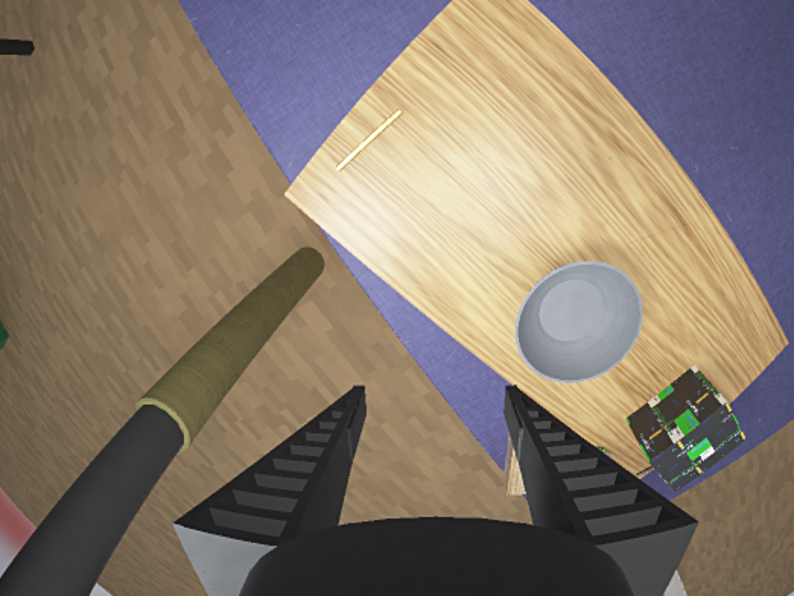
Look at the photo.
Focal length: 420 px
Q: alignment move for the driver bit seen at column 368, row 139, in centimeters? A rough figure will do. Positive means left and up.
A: (6, 13)
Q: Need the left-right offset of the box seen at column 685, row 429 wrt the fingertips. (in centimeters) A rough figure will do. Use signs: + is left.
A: -25
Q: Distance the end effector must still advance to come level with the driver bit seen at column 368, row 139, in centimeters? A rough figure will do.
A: 19
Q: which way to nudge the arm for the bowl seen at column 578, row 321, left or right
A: right
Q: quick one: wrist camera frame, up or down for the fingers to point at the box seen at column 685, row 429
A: down
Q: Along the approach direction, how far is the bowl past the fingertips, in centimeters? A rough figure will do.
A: 21
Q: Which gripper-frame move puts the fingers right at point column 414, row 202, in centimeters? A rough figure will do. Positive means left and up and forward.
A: (2, 8, 20)
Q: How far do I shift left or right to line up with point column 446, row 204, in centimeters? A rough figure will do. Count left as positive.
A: -1
